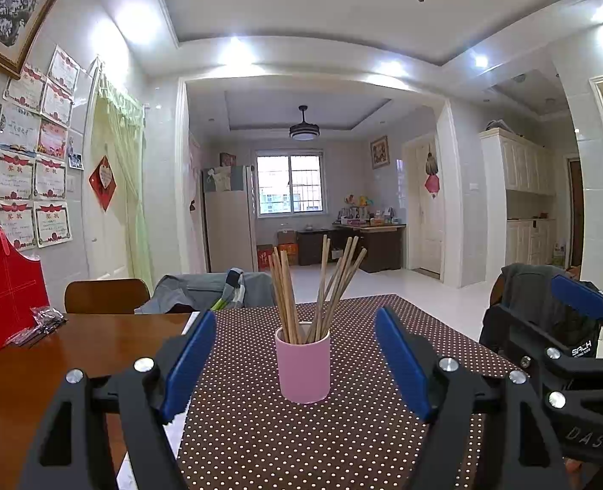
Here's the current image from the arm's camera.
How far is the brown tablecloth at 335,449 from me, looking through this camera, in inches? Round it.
Approx. 10in.

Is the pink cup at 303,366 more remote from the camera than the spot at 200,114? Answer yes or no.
No.

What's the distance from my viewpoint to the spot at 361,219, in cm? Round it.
Approx. 456cm.

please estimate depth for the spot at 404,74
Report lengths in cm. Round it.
Approx. 230cm.

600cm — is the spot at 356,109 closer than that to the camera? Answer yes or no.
Yes.

